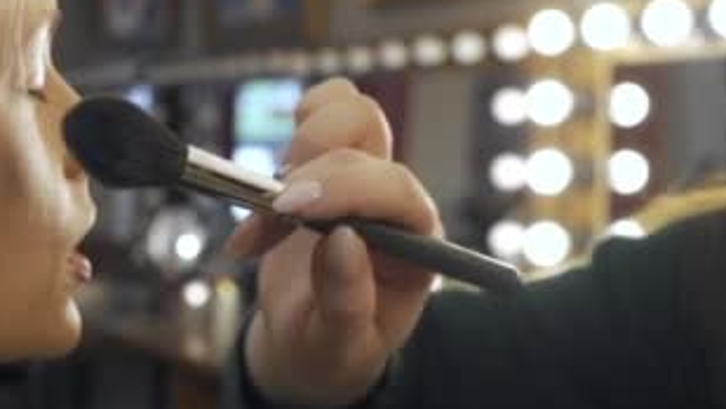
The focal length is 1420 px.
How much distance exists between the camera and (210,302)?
254 cm

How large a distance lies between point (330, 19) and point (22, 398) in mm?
1323

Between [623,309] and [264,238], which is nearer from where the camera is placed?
[264,238]

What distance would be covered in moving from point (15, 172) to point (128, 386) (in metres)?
2.58

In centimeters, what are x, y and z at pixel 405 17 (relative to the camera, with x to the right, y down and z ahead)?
(6, -28, 213)

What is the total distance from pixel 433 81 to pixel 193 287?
80 centimetres

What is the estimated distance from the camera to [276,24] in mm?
2477

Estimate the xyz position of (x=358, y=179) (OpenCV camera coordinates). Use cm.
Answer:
(0, -1, 56)

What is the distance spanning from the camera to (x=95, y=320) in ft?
8.66

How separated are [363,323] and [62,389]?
266cm

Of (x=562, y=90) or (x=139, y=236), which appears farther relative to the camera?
(x=139, y=236)

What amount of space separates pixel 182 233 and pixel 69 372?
67 centimetres

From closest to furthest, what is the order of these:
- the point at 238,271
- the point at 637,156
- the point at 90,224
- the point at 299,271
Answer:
the point at 90,224 < the point at 299,271 < the point at 637,156 < the point at 238,271

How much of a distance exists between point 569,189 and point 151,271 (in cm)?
114

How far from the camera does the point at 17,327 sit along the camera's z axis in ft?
1.64

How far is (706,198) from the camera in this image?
31.0 inches

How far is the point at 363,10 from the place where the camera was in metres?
2.26

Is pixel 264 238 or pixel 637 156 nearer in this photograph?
pixel 264 238

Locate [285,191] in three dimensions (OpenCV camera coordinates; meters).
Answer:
(-0.03, 0.00, 0.55)

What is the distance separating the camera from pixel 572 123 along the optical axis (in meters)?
1.82

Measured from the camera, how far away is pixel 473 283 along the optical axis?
0.55 m

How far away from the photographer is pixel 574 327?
735 mm

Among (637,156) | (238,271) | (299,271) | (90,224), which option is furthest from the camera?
(238,271)
